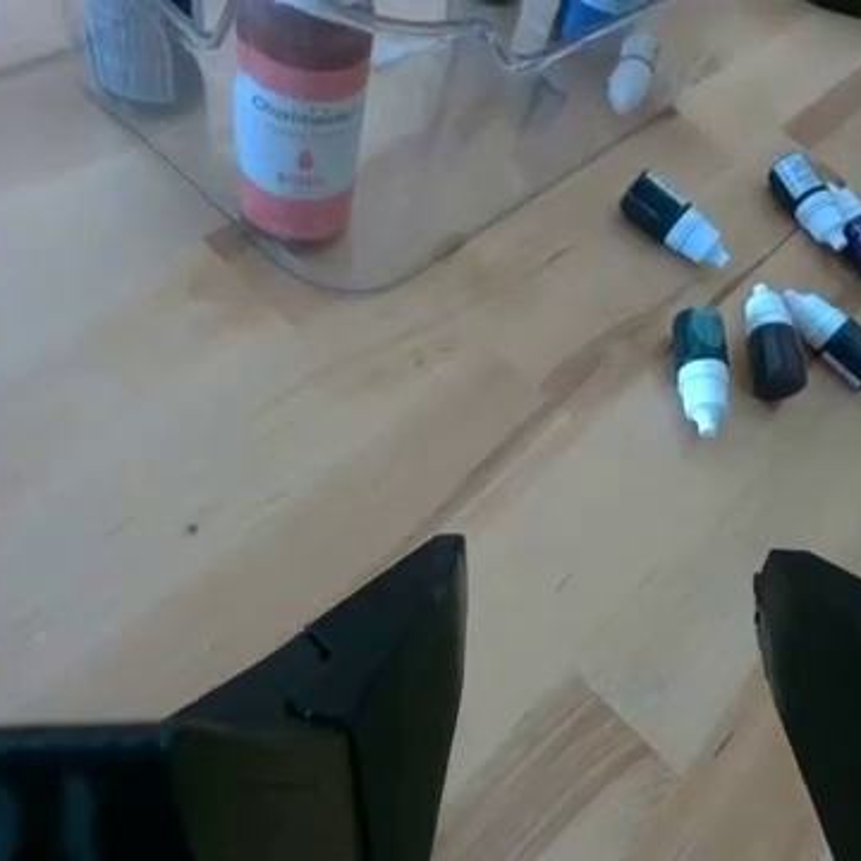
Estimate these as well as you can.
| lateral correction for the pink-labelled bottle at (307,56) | Left |
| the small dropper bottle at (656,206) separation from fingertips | 22.5 cm |
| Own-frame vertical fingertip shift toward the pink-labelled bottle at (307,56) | Up |
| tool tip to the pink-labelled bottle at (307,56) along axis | 12.4 cm |
